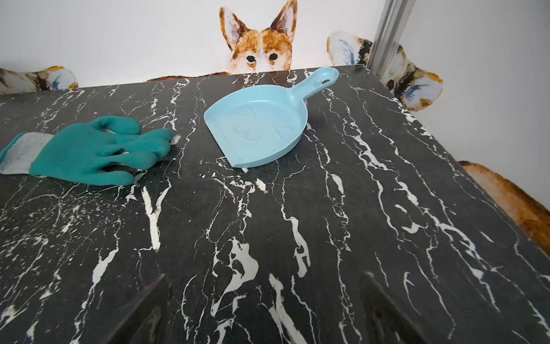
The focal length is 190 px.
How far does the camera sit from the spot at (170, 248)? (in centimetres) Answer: 18.2 cm
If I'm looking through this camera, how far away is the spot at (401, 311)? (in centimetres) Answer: 7.0 cm
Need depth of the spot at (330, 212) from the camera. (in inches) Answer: 7.8 in
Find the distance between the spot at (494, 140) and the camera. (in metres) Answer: 0.242 m
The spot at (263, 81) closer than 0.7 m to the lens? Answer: yes
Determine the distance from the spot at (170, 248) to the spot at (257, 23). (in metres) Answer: 0.389 m
